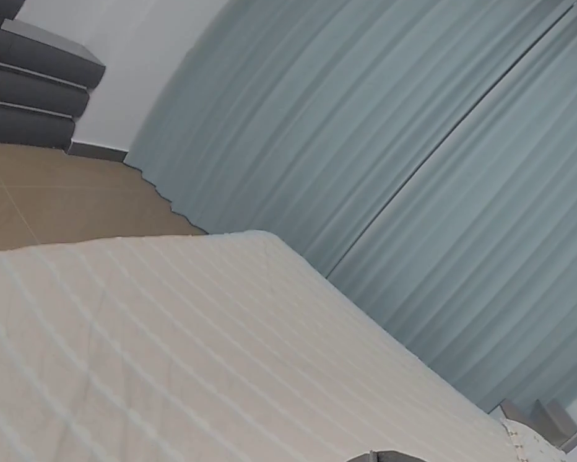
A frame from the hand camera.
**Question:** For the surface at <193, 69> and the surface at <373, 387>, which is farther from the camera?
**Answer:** The surface at <193, 69>

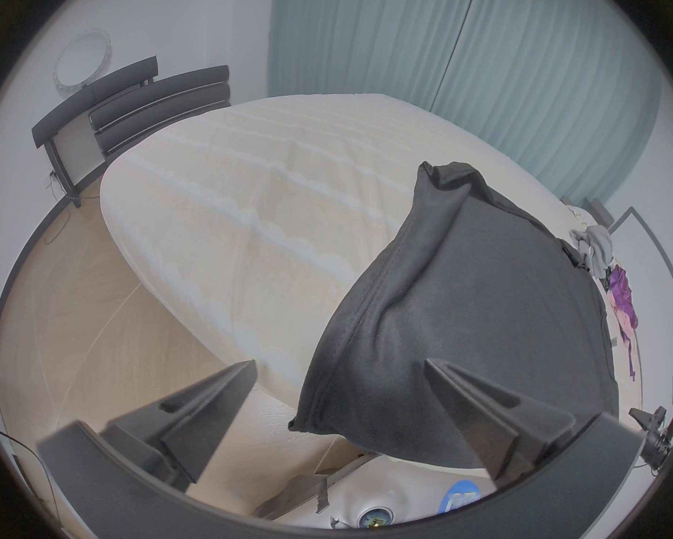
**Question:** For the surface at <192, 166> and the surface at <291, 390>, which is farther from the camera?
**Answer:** The surface at <192, 166>

